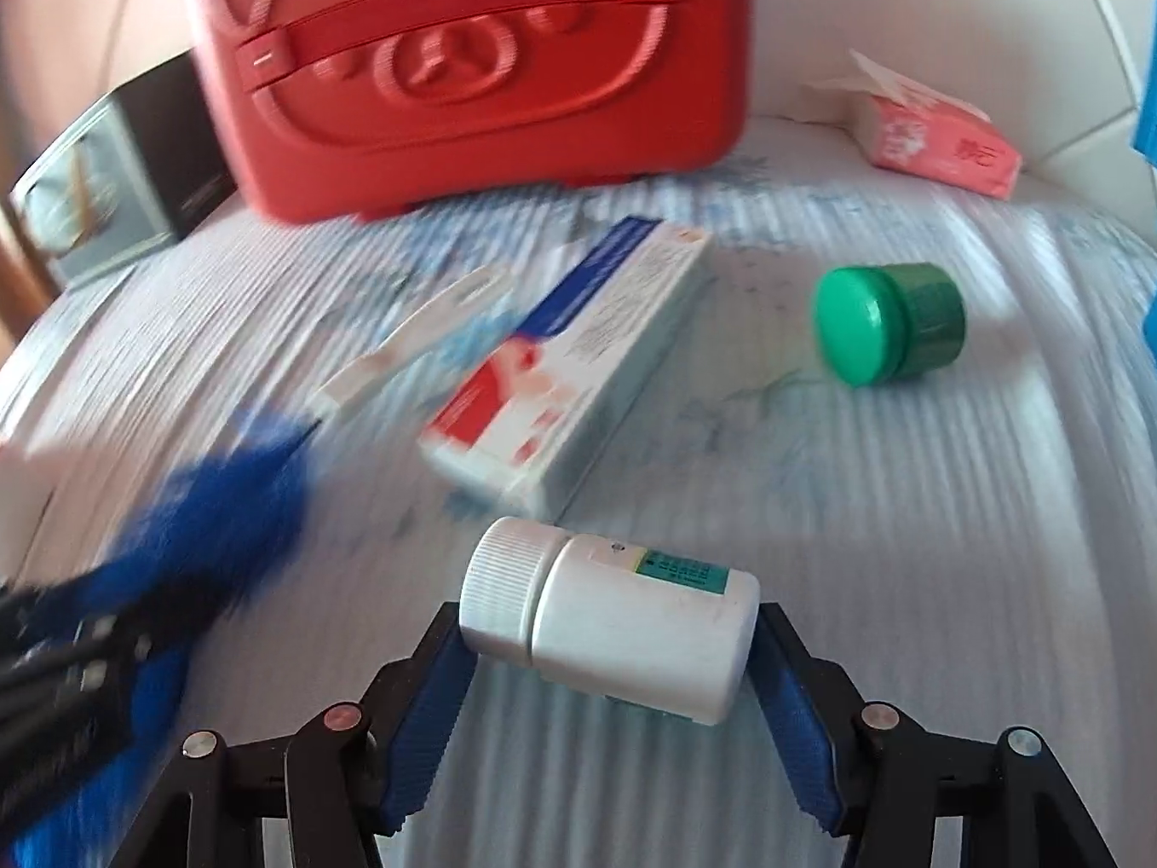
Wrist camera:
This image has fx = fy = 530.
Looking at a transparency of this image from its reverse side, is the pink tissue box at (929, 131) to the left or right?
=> Left
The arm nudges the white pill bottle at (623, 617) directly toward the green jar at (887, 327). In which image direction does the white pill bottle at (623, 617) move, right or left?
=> Right
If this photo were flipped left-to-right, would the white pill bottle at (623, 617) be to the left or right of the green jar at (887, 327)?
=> Right
